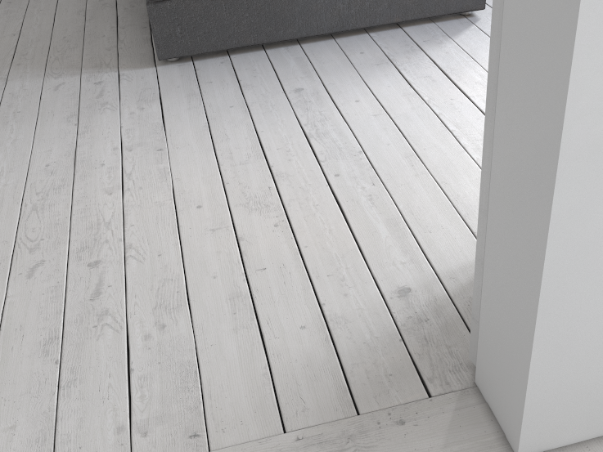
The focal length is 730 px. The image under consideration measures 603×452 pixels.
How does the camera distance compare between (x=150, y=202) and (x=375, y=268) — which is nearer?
(x=375, y=268)

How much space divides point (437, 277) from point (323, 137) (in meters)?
0.91

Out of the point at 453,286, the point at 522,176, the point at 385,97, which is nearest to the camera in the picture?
the point at 522,176

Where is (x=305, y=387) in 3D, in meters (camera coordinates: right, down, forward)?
(0.01, 0.39, 1.76)

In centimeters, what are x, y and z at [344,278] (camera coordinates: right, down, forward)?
(12, 15, 208)

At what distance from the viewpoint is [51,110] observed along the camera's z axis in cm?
315

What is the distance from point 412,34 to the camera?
3520 millimetres

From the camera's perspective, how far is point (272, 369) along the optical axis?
1821 mm

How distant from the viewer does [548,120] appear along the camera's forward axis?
44.1 inches

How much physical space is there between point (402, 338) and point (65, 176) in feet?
4.81

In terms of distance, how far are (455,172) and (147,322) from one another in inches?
45.5

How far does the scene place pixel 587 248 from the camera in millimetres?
1235

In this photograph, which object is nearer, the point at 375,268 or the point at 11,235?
the point at 375,268

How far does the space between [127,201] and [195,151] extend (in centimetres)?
37

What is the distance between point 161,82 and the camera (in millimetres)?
3298

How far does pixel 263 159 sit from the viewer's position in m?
2.67

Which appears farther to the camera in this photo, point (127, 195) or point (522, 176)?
point (127, 195)

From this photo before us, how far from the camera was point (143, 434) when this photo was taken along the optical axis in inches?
66.7

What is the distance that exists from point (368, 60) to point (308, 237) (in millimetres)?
1368

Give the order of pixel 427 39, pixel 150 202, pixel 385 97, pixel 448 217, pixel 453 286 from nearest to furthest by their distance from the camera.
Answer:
pixel 453 286 < pixel 448 217 < pixel 150 202 < pixel 385 97 < pixel 427 39

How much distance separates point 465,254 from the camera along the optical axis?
6.95ft

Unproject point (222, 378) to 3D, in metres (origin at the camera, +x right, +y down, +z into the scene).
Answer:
(-0.20, 0.38, 1.81)

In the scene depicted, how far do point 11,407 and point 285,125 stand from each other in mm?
1506
